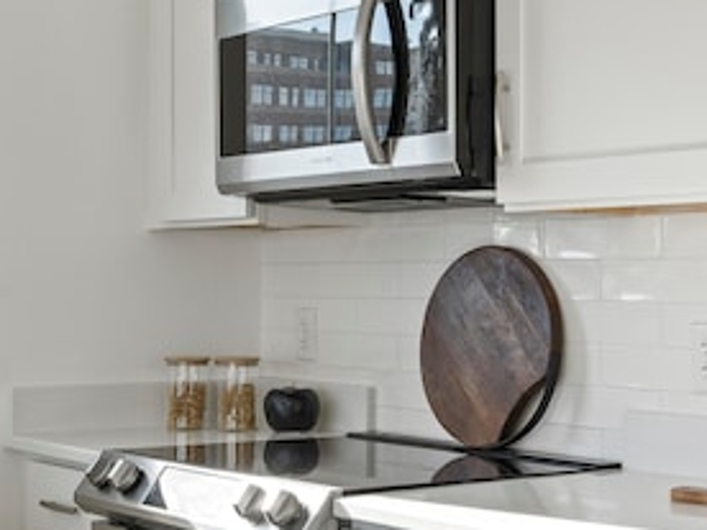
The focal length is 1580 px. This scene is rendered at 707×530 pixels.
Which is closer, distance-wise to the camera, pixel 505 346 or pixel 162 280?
pixel 505 346

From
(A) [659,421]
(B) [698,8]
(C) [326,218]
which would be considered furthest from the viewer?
(C) [326,218]

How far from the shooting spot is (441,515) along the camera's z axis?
227 centimetres

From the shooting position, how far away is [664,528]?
2132mm

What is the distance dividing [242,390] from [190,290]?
0.92 feet

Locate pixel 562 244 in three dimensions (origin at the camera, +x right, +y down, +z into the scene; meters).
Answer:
(0.39, -0.04, 2.98)

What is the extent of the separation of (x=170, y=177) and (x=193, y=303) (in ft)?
1.05

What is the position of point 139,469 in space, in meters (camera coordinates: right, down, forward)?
(-0.39, 0.38, 2.93)

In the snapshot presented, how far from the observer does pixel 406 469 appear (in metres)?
2.78

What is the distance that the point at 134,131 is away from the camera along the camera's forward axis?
3.61 metres

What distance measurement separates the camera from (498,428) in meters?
3.01

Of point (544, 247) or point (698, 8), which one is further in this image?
point (544, 247)

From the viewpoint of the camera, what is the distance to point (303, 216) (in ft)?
11.0

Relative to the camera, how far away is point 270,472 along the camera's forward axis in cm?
272

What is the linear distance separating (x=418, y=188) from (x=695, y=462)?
670 mm

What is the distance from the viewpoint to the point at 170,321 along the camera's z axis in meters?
3.66

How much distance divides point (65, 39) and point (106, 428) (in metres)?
0.86

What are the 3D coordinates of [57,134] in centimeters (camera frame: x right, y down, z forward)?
(-64, -28, 350)

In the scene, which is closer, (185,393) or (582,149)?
(582,149)

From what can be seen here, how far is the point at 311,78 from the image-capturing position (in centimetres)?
293

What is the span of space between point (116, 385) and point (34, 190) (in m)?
0.47

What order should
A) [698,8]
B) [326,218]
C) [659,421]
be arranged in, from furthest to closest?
1. [326,218]
2. [659,421]
3. [698,8]

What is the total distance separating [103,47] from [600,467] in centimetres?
152
